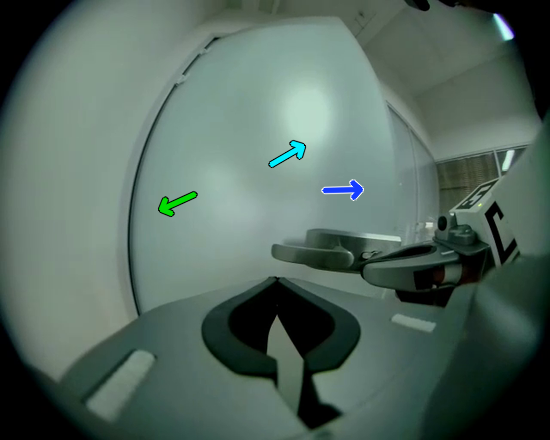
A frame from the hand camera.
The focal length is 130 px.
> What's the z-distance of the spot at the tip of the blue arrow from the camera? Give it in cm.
66.0 cm from the camera.
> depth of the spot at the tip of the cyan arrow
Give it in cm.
It's about 56.5 cm away.
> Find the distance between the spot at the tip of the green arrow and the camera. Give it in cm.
The depth is 41.7 cm.
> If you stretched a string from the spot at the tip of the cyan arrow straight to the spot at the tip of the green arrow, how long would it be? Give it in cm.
I get 67.3 cm.
